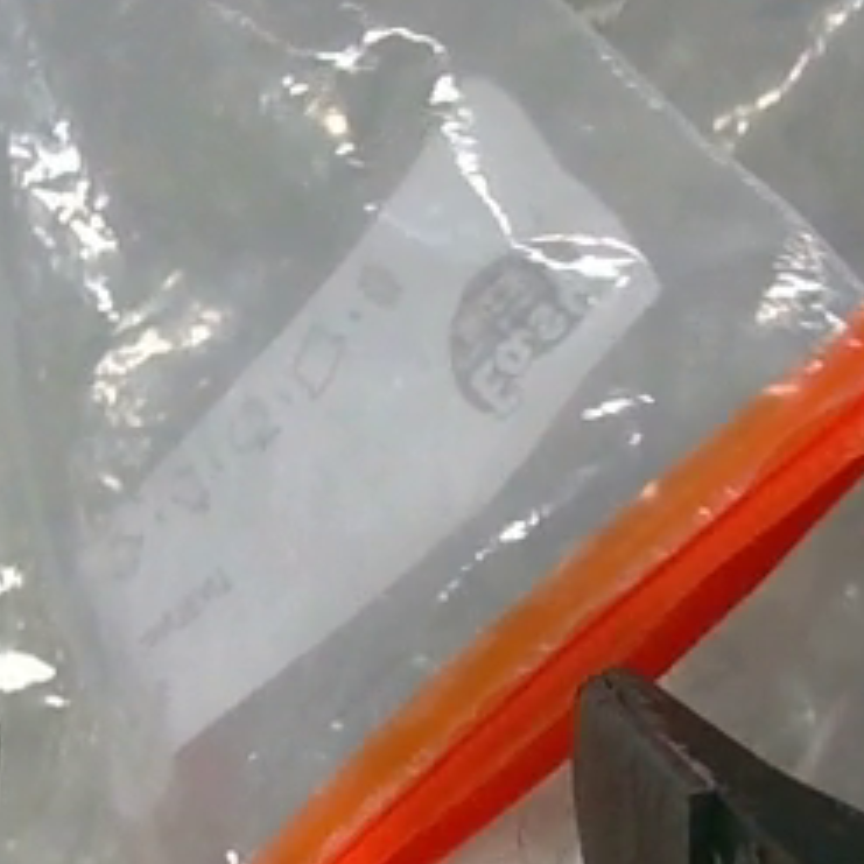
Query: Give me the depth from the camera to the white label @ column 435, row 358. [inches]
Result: 10.2
